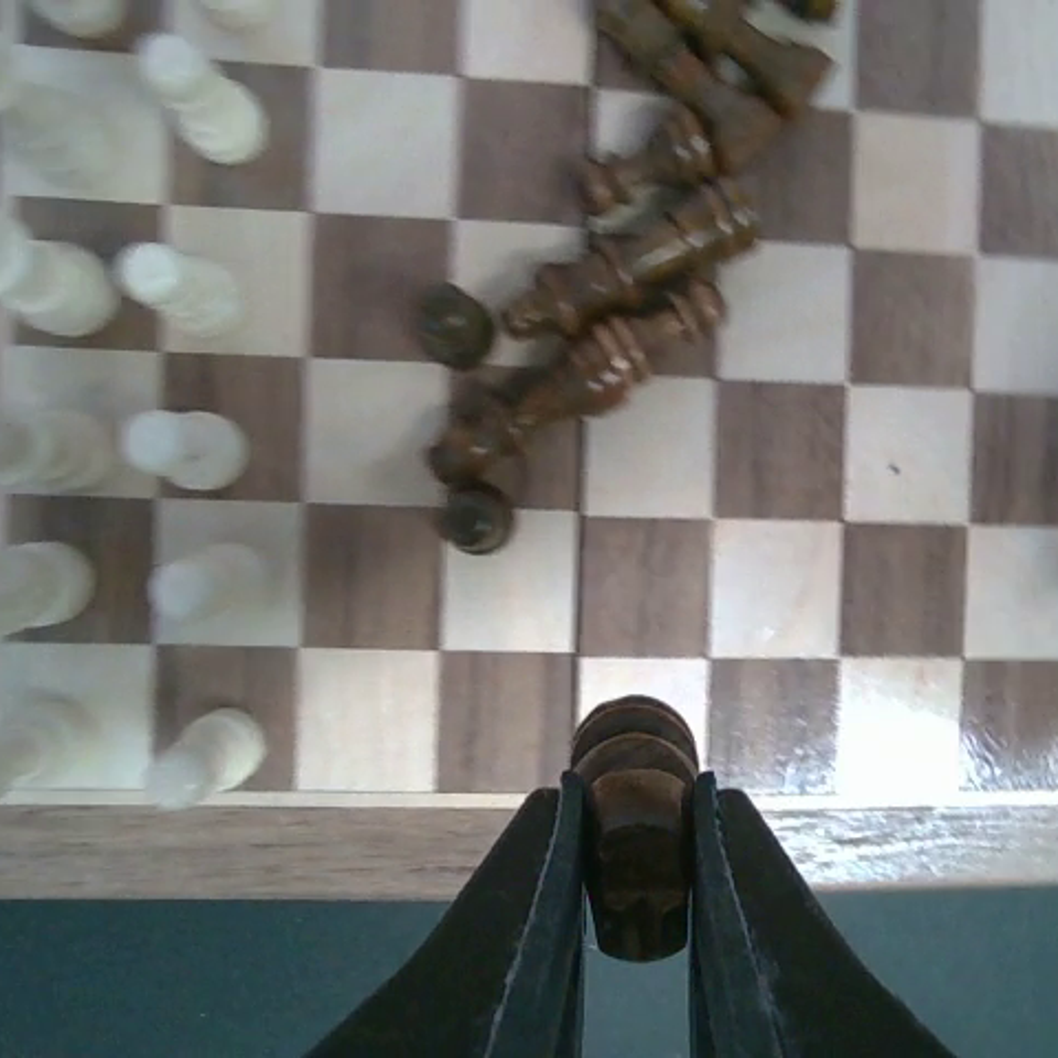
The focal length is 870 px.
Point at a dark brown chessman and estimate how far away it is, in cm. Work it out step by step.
Pixel: (713, 225)
Endpoints: (506, 327), (751, 207)
Span in the image = √((751 - 506)² + (327 - 207)²) = 273 px
Actual span ≈ 5.5 cm
Depth = focal length × actual span / span in the image = 870 × 5.5 / 273 = 17.5 cm
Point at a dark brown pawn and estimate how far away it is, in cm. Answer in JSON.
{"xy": [644, 34], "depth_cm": 17.5}
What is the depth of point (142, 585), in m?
0.18
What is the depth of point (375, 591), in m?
0.18
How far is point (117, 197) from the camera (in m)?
0.18
